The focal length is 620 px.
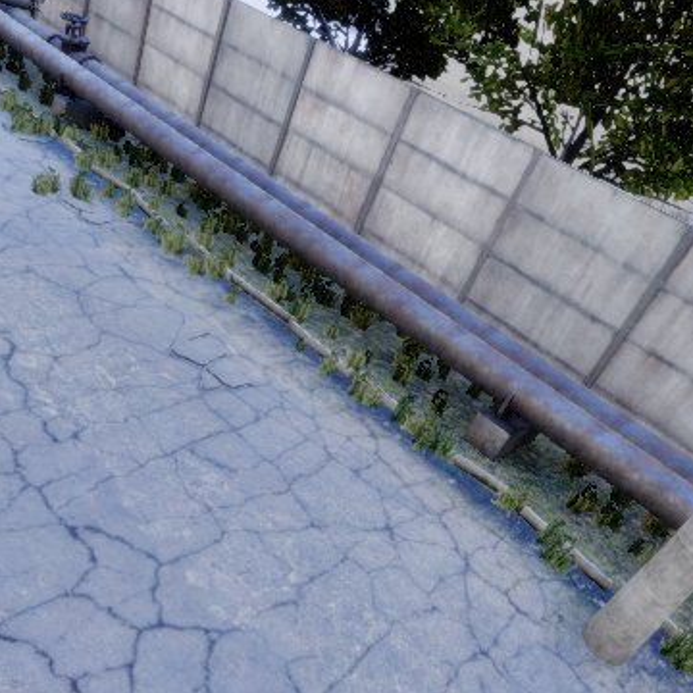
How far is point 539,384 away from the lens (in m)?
8.51

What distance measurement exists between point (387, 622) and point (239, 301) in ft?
20.3

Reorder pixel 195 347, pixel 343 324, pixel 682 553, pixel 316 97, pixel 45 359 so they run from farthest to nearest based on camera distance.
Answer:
pixel 316 97 > pixel 343 324 > pixel 195 347 > pixel 45 359 > pixel 682 553

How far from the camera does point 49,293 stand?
8.07 m

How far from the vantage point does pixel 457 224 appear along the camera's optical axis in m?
12.2

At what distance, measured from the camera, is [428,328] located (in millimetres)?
9282

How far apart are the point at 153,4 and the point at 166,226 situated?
30.4 ft

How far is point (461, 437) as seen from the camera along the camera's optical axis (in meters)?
9.08

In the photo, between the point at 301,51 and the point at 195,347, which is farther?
the point at 301,51

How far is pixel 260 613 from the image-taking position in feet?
16.1

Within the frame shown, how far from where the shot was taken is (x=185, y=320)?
8837mm

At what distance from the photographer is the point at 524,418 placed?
853cm

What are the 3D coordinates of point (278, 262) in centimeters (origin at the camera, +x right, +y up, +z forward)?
(-133, 156, 1218)

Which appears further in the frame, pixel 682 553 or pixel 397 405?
pixel 397 405

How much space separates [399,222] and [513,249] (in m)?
2.58

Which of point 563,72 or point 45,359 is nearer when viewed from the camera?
point 45,359

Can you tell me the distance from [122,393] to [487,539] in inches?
179

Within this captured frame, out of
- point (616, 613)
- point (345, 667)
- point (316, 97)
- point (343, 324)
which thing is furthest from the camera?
point (316, 97)

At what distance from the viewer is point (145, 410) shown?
22.0 feet

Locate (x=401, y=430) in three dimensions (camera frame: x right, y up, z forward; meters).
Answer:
(0.77, -1.21, 8.57)

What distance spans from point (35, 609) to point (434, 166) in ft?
34.6

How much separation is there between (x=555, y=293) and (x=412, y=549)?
6.31 metres

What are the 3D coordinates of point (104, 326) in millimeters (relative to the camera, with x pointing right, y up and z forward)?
(-3089, 224, 7901)
